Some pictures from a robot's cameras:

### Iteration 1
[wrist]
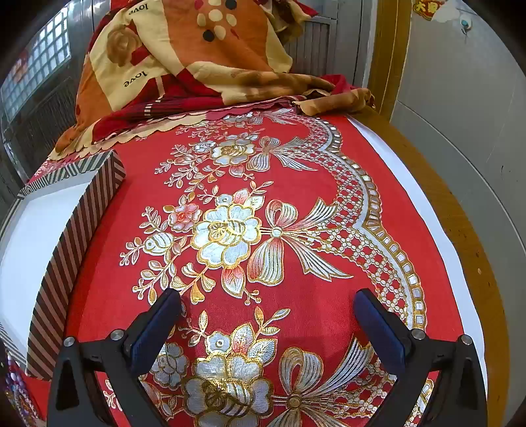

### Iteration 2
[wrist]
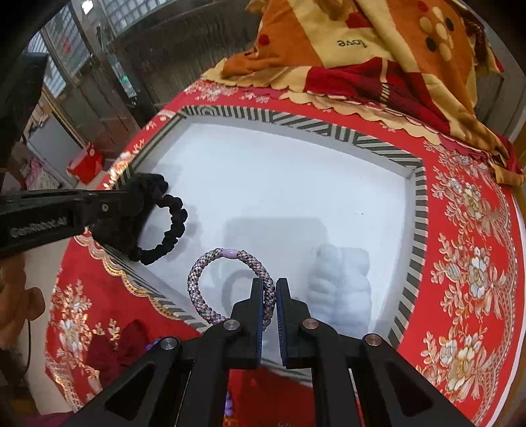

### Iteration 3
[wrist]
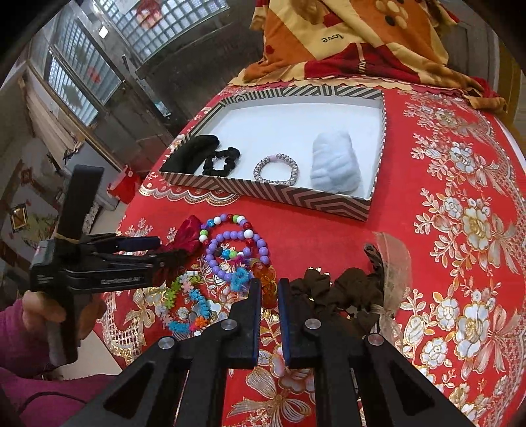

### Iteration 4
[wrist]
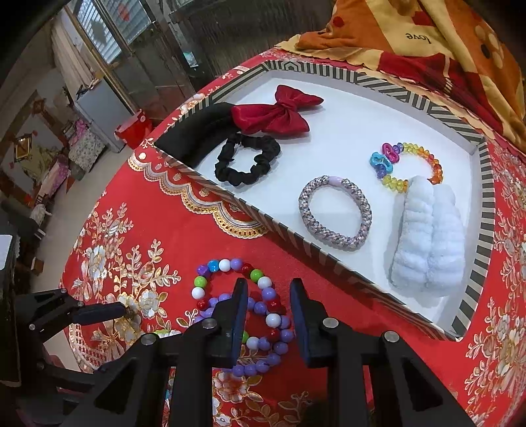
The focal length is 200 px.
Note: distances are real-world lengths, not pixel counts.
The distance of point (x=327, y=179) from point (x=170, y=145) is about 0.161 meters.
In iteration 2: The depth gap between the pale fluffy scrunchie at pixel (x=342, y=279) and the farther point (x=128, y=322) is 0.039 meters.
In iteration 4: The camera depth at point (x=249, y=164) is 0.189 meters.
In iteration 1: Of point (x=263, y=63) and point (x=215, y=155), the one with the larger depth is point (x=263, y=63).
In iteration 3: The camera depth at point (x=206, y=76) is 0.723 meters.
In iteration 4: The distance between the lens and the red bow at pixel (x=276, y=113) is 0.184 meters.
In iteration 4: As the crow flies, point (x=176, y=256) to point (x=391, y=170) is 0.207 meters.
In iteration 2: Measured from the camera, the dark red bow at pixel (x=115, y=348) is 0.150 meters away.
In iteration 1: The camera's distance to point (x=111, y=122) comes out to 0.257 meters.
